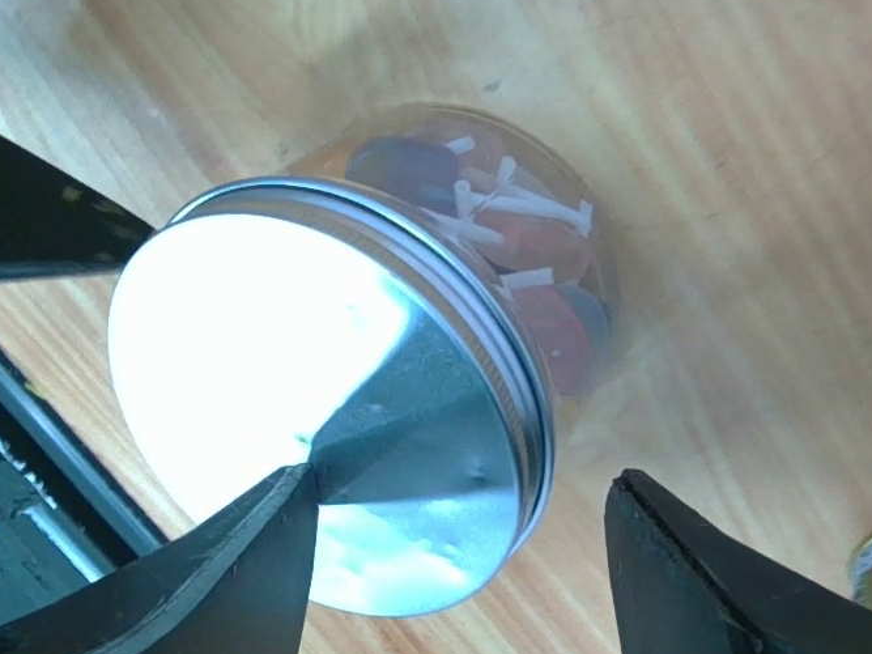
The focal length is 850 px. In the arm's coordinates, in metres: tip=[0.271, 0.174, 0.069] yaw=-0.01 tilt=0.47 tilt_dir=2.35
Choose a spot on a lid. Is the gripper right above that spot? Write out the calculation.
Lid: at (317, 345)
Going straight down, the gripper lands at: (456, 483)
Gap right in the image ≈ -0.019 m
Gap up in the image ≈ 0.029 m
Image right, in the arm's axes = (cos(yaw), sin(yaw)) = (cos(-0.01), sin(-0.01)) = (1.000, -0.010)
Image up, in the arm's axes = (-sin(yaw), cos(yaw)) = (0.010, 1.000)
Move = gap right × image right + gap up × image up = -0.019 × (1.000, -0.010) + 0.029 × (0.010, 1.000) = (-0.019, 0.029) m
Target = tip + move = (0.271, 0.174) + (-0.019, 0.029) = (0.252, 0.203) m
Length of the move = √((-0.019)² + 0.029²) = 0.035 m
Lined up (within 0.02 m)? 0.035 ≥ 0.02, so no
